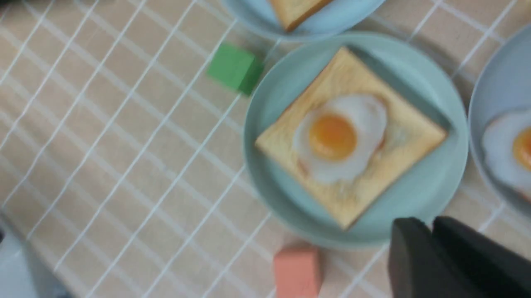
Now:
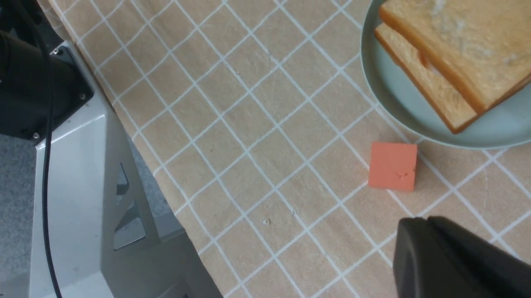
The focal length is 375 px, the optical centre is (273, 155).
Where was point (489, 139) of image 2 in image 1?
[376, 229]
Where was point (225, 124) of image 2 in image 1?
[139, 244]
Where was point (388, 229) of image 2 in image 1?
out of view
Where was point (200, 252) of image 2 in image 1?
out of view
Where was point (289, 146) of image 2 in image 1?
[204, 258]
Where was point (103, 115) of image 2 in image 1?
[19, 251]
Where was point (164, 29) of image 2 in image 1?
[58, 155]
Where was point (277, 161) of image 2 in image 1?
[196, 274]
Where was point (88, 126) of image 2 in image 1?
[10, 265]
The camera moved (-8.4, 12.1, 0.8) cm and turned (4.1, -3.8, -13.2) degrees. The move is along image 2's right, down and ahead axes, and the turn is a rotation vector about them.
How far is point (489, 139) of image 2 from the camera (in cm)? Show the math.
Same point in image 1: (376, 229)
Lens distortion: small
Corrected for the turn = (376, 229) rotated by (-4.1, 3.8, 13.2) degrees = (382, 284)
Parallax in y = 284 − 139 = 145 px
Pixels from centre = 284 − 155 = 129 px
Depth = (focal length × move down − pixels from centre × move ahead) / parallax = (375 × 12.1 − 129 × 0.8) / 145 = (4537.5 − 103.2) / 145 = 4434.3 / 145 = 30.6 cm
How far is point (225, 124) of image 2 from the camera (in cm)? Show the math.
Same point in image 1: (139, 244)
Lens distortion: small
Corrected for the turn = (139, 244) rotated by (-4.1, 3.8, 13.2) degrees = (145, 240)
Parallax in y = 240 − 124 = 116 px
Pixels from centre = 240 − 155 = 85 px
Depth = (focal length × move down − pixels from centre × move ahead) / parallax = (375 × 12.1 − 85 × 0.8) / 116 = (4537.5 − 68) / 116 = 4469.5 / 116 = 38.5 cm
